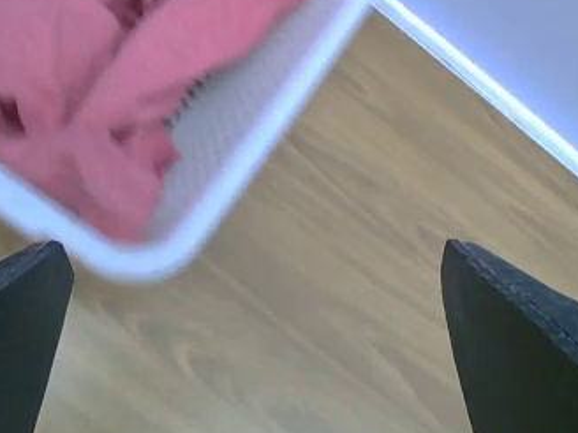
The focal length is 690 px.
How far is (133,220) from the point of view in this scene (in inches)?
13.00

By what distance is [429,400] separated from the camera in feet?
1.591

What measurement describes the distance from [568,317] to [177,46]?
33.6cm

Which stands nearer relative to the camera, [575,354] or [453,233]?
[575,354]

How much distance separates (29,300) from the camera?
0.129 meters

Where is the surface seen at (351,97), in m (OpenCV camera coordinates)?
(0.047, -0.091, 0.523)

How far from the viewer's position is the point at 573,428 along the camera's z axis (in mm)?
88

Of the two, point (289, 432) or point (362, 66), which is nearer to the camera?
point (289, 432)

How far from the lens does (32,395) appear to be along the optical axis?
0.132 meters

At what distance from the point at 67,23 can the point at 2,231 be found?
0.415 feet

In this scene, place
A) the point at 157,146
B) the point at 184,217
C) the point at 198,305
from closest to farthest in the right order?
the point at 184,217 < the point at 157,146 < the point at 198,305

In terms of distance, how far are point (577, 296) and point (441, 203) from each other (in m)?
0.142

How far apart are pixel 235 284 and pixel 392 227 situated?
0.130 meters

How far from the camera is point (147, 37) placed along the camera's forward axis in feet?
1.270

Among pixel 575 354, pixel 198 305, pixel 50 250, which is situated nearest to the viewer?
pixel 575 354

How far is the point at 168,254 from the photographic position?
0.329m

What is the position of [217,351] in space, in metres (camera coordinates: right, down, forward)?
(-0.045, 0.084, 0.434)

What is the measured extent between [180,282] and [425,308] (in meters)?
0.181

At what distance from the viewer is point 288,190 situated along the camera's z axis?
0.481m

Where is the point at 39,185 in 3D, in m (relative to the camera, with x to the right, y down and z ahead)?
(-0.124, -0.015, 0.340)

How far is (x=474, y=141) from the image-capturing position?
1.840 ft

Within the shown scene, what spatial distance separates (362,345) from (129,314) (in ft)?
0.522

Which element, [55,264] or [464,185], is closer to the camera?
[55,264]
